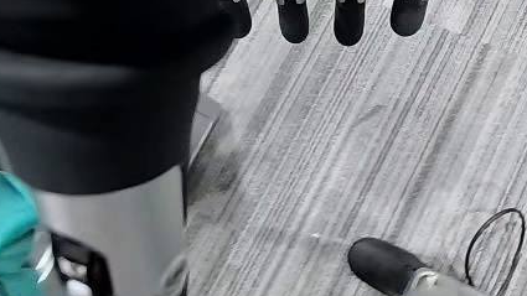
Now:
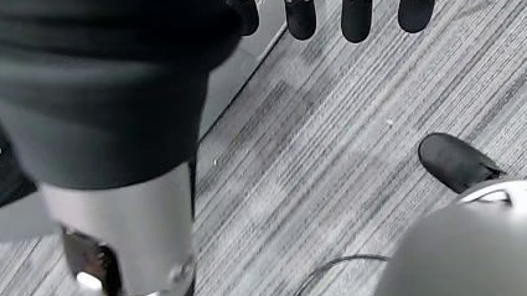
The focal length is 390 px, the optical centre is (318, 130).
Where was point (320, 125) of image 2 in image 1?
[246, 252]
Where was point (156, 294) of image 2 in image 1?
on the gripper
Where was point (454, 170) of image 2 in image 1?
[385, 275]
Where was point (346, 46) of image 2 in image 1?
[259, 167]
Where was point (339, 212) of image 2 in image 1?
out of view
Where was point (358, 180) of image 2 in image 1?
out of view
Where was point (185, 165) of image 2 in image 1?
on the gripper
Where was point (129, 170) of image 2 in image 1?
on the gripper
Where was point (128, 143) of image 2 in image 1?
on the gripper
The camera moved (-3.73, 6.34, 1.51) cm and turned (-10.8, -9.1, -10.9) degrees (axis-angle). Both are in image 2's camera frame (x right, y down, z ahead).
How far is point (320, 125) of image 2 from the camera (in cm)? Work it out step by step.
In image 1: (246, 252)
Lens distortion: small
Corrected for the turn = (246, 252) rotated by (10.8, 9.1, 10.9) degrees = (296, 165)
Parallax in y = 165 - 125 = 40 px
Pixels from centre = 165 - 130 = 35 px
Depth = (focal length · move down - pixels from centre · move ahead) / parallax = (390 · 6.34 - 35 · 1.51) / 40 = (2472.6 - 52.85) / 40 = 2419.75 / 40 = 60.5 cm
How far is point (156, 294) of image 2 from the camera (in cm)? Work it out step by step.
In image 1: it moves with the camera, so can't triangulate
Depth ≈ 7.7 cm
